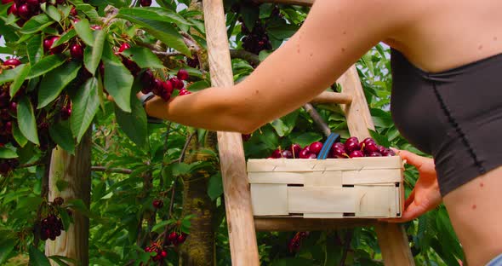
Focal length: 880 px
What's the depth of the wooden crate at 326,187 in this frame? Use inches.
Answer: 67in
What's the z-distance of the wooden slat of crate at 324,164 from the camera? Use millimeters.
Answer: 1710mm
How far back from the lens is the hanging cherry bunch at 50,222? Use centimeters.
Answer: 191cm
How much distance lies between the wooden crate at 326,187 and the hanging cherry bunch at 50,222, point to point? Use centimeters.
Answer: 62cm
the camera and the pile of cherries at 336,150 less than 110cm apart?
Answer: no
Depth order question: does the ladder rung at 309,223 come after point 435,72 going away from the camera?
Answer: yes
